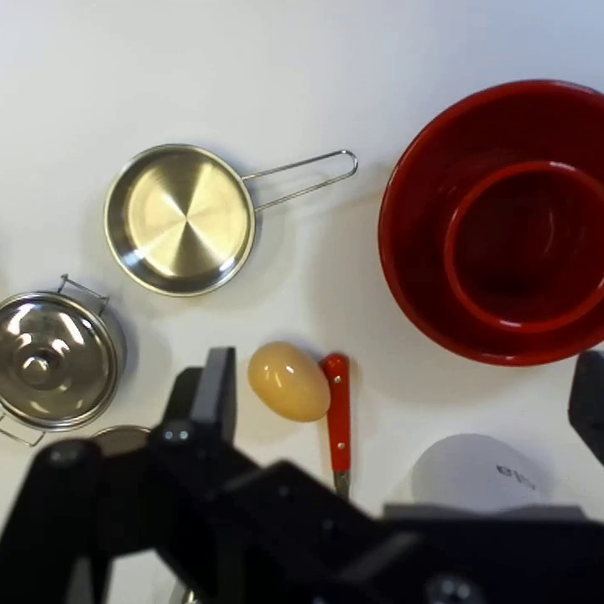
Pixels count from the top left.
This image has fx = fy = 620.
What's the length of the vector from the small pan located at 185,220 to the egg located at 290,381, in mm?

about 128 millimetres

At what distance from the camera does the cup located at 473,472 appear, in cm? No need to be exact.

about 39 centimetres

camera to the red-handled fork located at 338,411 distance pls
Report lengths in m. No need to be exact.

about 0.43 metres

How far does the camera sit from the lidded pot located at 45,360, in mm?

about 415 millimetres

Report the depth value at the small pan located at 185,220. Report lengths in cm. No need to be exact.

about 41 centimetres

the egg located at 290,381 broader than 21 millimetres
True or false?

true

